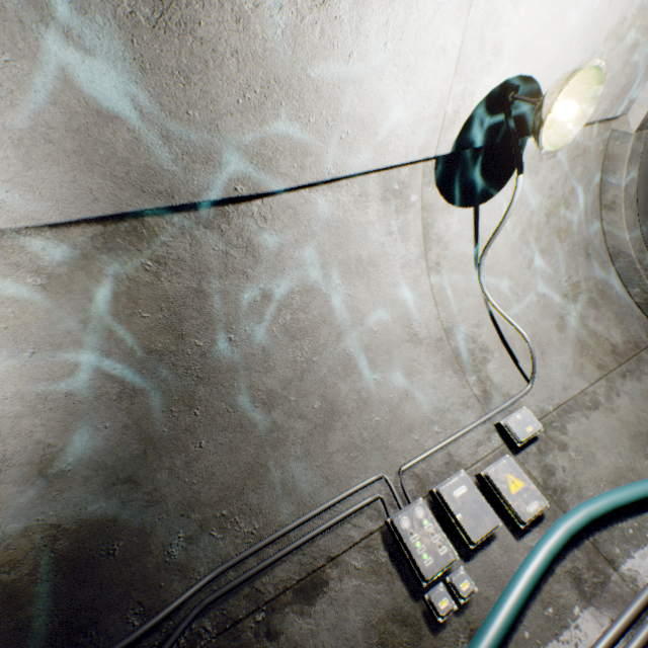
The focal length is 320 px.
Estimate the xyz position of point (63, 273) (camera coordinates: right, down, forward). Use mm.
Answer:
(-1353, -260, 1682)

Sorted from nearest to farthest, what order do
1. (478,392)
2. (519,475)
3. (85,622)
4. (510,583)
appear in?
(85,622)
(510,583)
(519,475)
(478,392)

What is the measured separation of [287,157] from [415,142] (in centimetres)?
94

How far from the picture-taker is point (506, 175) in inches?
115

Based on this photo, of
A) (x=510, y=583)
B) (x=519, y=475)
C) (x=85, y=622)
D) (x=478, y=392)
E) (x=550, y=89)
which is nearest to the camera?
(x=85, y=622)

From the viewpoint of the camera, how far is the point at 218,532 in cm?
202

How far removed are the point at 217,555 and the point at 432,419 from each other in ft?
5.89

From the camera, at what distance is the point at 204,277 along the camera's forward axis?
2023mm

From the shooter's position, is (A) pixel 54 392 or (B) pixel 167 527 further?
(B) pixel 167 527

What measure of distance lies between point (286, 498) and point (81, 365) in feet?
4.95

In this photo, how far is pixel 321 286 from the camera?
2.41m

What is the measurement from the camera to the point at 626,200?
11.4ft

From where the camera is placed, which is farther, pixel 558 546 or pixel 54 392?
pixel 558 546

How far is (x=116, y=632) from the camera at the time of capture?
1.70 m

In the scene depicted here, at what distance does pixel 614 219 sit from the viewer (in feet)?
11.7

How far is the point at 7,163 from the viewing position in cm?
129

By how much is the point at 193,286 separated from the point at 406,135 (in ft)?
5.46

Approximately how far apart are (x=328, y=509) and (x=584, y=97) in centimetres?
313

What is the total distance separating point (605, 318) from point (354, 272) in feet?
9.76

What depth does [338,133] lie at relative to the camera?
73.4 inches

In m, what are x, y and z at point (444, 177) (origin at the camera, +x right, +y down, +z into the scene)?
(0.97, -1.17, 2.60)

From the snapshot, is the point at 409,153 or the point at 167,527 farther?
the point at 409,153

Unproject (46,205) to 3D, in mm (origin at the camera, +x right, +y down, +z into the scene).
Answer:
(-1226, -525, 1429)
